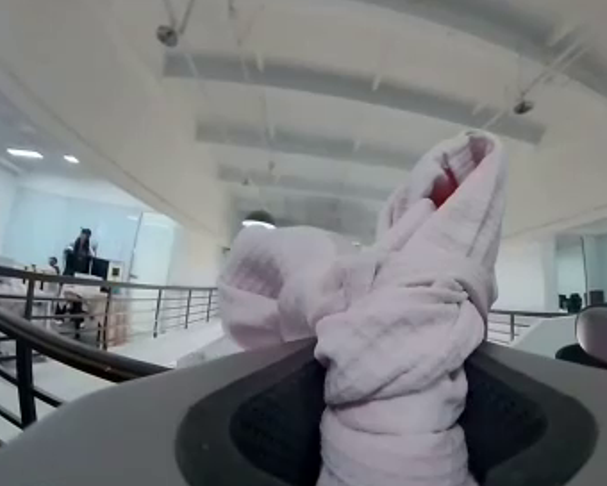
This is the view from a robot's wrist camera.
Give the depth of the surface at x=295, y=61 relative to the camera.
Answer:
9.3 feet
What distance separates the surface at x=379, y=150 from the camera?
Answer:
14.4 feet
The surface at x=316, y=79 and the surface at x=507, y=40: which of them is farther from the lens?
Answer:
the surface at x=316, y=79
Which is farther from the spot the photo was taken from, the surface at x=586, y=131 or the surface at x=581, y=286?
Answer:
the surface at x=581, y=286
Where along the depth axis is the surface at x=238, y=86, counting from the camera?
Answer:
10.9 feet
